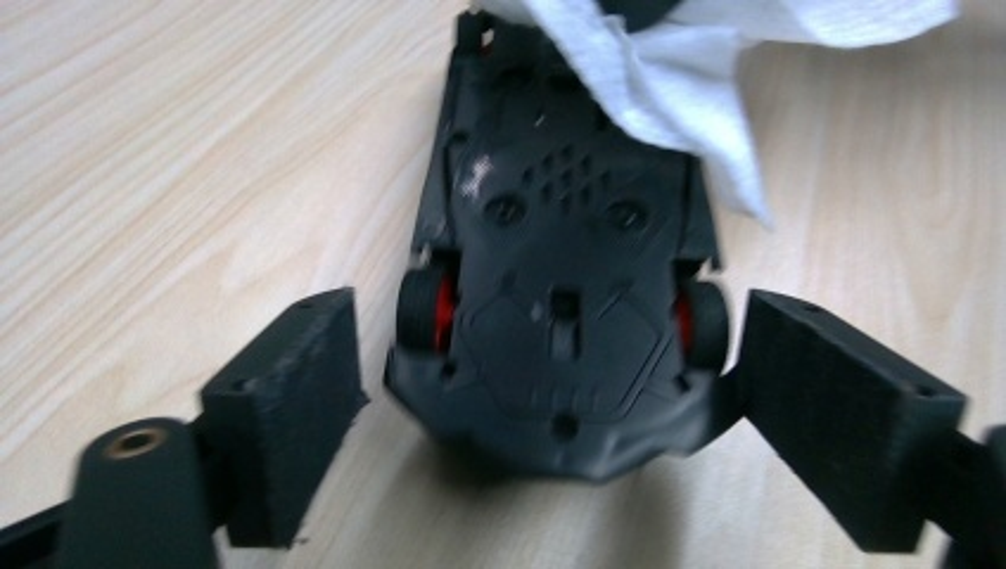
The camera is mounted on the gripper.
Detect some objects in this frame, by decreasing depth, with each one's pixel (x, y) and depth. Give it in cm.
1. white tissue: [672, 81]; 12.1 cm
2. black toy car chassis: [556, 318]; 10.6 cm

